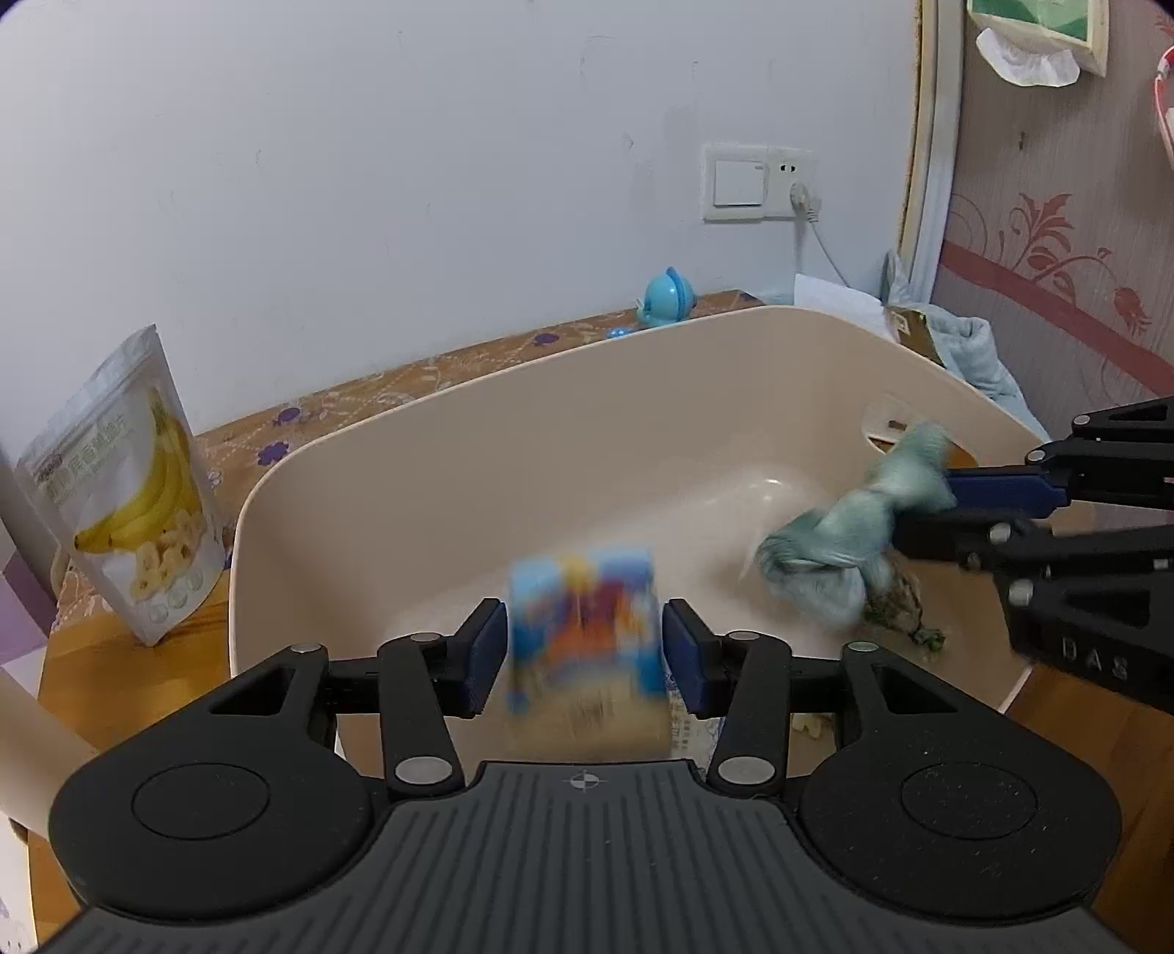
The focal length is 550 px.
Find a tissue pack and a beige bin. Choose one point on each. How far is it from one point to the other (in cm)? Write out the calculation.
Tissue pack: at (585, 621), depth ≈ 13.6 cm
Beige bin: at (682, 442), depth ≈ 29.3 cm
Offset in the image plane ≈ 7.7 cm
Depth offset = 29.3 - 13.6 = 15.7 cm
Total distance = √(offset in the image plane² + depth offset²) = √(7.7² + 15.7²) = 17.5 cm
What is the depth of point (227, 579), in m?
0.29
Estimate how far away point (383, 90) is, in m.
0.33
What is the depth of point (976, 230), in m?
0.58
